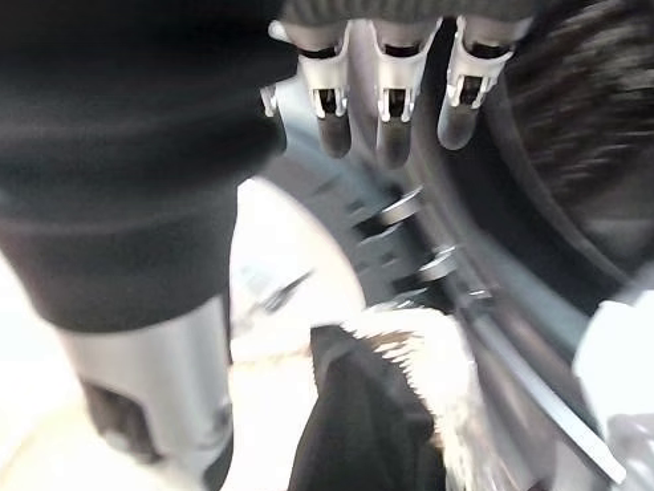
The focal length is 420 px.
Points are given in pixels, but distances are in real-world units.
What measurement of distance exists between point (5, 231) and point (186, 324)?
0.110 ft

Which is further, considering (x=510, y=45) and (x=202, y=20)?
(x=510, y=45)

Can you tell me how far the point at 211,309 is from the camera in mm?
88

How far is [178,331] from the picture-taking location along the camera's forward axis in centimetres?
8.5

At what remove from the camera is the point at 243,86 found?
6.2 cm

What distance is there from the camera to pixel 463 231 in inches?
13.49

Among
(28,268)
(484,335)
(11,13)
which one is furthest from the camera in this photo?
(484,335)

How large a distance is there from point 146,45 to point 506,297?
1.087ft

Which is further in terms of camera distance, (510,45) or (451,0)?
(510,45)

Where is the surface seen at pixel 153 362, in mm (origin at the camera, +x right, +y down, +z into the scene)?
(-35, 24, 86)

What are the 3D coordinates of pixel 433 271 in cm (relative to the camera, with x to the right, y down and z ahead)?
(9.1, 2.2, 35.4)

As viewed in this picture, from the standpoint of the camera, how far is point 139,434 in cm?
9.6

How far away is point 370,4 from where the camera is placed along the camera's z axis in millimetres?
74

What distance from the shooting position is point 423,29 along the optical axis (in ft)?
0.40

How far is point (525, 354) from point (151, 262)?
0.31 meters

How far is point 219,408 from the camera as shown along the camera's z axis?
10.2 cm

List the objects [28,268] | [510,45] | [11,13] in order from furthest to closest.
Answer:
[510,45] > [28,268] > [11,13]

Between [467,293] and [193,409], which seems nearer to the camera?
[193,409]

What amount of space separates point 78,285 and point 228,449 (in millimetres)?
67

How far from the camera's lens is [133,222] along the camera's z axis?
67mm

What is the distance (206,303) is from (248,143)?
35 millimetres

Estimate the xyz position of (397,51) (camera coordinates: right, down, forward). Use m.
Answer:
(0.023, -0.062, 0.135)

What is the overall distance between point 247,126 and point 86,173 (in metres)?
0.02
